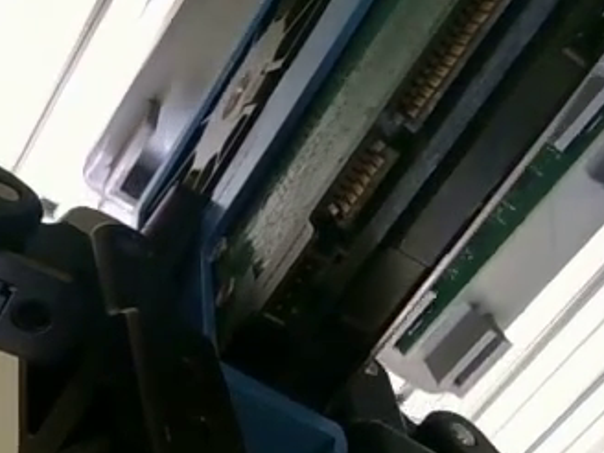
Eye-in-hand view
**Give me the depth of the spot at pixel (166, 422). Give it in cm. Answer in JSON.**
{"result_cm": 7.9}

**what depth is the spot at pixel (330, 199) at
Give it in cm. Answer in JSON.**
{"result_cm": 12.0}

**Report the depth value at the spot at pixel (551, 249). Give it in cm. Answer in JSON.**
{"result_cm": 34.3}

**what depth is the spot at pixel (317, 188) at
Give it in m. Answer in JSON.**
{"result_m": 0.122}

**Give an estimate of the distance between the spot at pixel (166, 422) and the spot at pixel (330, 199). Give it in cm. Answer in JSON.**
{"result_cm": 5.2}

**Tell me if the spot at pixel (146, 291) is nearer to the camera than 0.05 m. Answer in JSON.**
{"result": false}

